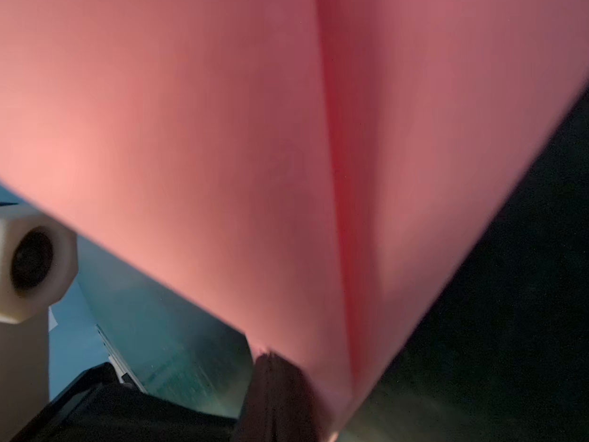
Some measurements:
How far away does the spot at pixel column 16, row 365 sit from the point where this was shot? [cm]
~10.2 cm.

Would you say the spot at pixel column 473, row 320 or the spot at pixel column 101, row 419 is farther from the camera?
The spot at pixel column 101, row 419.

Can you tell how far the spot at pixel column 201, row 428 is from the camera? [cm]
~9.6 cm.

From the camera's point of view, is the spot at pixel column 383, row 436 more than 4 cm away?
Yes.

